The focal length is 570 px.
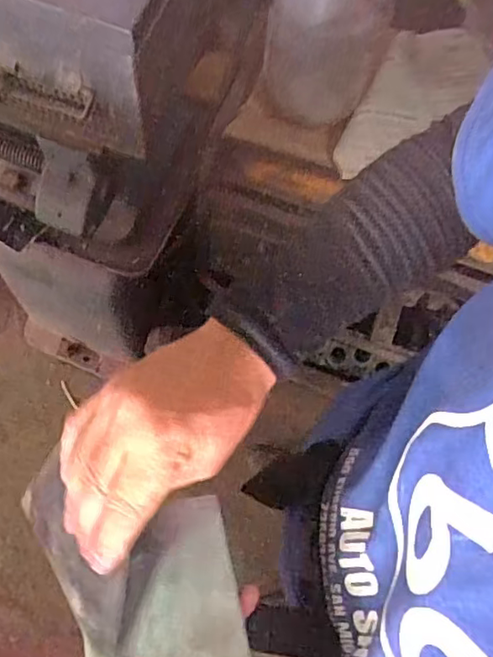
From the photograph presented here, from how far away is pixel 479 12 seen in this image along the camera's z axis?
77.2 cm

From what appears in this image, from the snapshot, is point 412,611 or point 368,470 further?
point 368,470

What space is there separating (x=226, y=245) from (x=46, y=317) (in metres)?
0.500

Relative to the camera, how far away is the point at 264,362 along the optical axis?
32.2 cm

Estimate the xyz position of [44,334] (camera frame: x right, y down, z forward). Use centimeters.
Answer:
(-47.6, 1.5, 132.4)

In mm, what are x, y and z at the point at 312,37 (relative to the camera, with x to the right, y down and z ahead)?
(80, -354, 697)

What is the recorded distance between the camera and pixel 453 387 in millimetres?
274

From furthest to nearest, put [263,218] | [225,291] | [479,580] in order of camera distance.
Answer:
[225,291] > [263,218] > [479,580]

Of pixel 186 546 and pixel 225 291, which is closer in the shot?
pixel 186 546

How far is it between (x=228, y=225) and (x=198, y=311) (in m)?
0.258

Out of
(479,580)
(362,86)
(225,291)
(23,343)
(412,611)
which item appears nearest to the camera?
(479,580)

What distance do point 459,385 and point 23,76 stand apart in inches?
22.15

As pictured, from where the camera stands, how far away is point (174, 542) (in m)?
0.334

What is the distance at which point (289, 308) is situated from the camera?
118.0 centimetres

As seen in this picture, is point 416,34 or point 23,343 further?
point 23,343

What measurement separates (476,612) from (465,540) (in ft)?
0.088

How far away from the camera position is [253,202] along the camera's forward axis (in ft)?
3.024

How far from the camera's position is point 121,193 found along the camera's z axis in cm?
89.6

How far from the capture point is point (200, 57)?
2.995 feet

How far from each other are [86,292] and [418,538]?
0.853 metres

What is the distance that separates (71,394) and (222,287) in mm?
467

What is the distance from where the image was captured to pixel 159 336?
118.6 centimetres

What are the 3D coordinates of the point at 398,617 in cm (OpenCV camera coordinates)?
(7.2, 13.7, 27.2)
